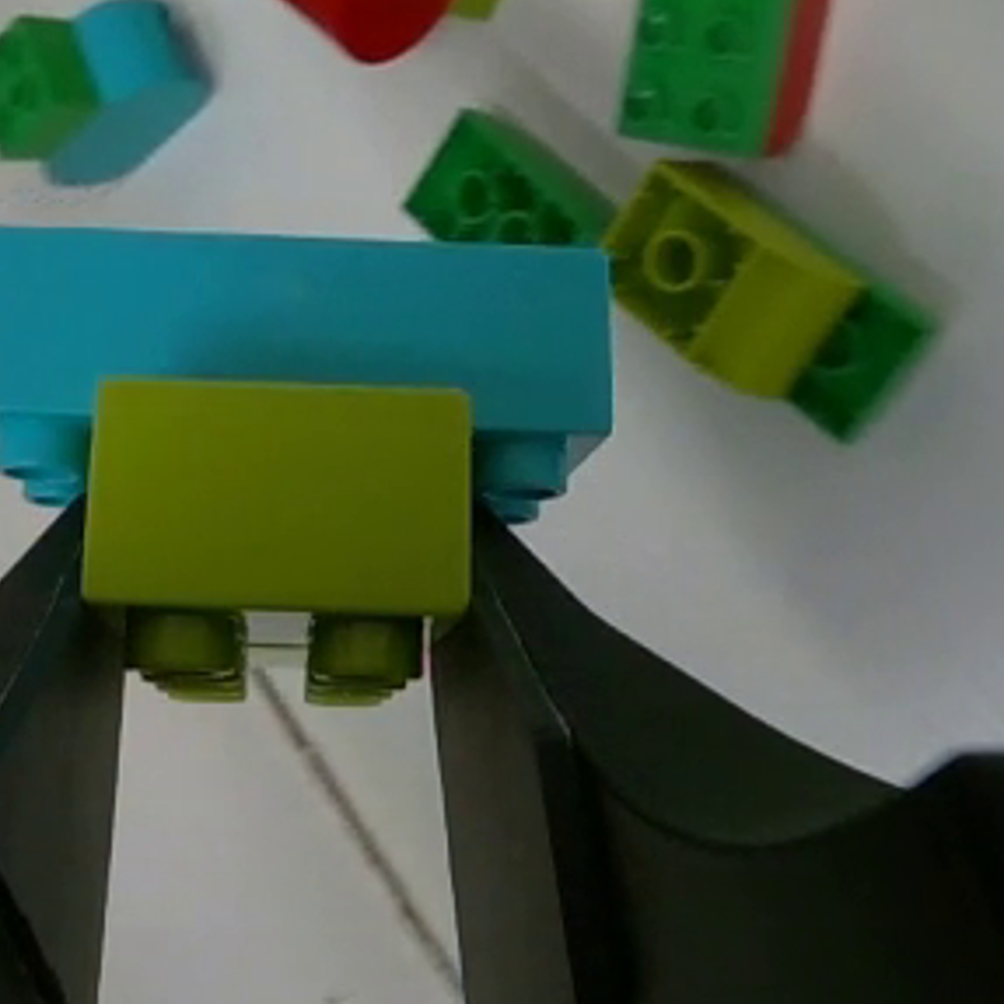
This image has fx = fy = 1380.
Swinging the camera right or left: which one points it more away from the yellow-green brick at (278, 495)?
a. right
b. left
a. right
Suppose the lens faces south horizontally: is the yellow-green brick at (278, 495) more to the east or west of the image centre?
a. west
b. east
b. east
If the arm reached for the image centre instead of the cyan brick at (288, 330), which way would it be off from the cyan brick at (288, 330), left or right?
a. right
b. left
a. right
